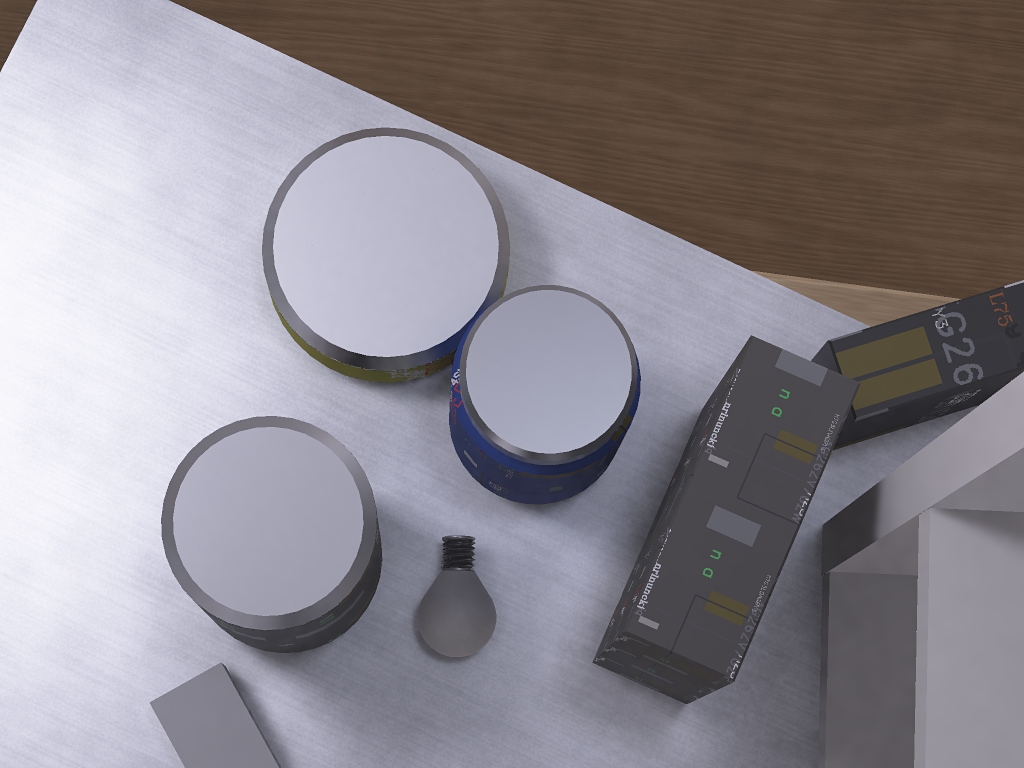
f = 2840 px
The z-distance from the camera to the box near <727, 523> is 83.9 cm.
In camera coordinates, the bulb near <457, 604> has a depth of 96.0 cm.
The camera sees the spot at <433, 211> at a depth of 97.2 cm.
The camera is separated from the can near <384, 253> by 96.9 cm.
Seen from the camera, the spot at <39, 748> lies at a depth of 97.4 cm.
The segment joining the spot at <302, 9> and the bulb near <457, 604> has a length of 87.6 cm.
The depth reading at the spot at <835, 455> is 99.9 cm.
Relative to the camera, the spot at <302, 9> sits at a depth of 177.2 cm.
